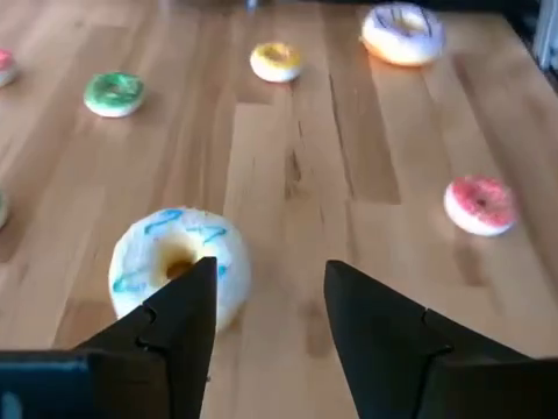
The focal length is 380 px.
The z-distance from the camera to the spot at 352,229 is 28 centimeters.
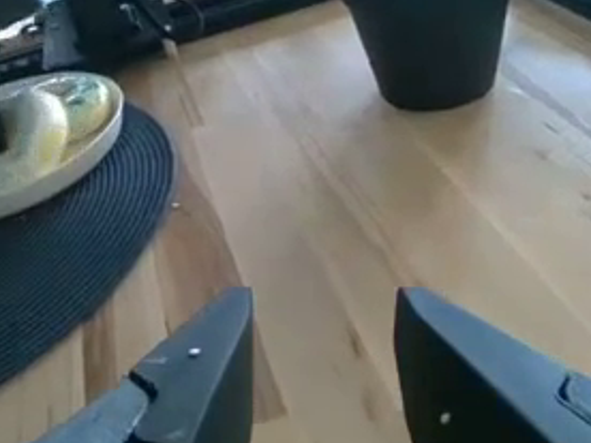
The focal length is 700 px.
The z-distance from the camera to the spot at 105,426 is 6 centimeters.
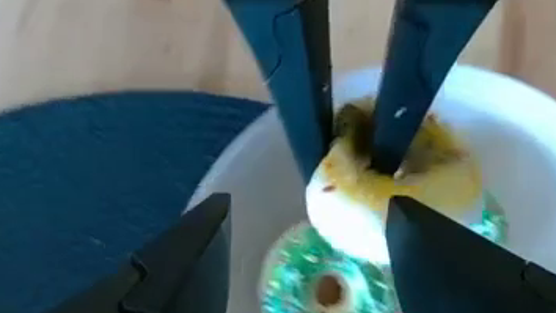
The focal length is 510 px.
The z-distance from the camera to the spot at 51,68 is 20 centimeters.
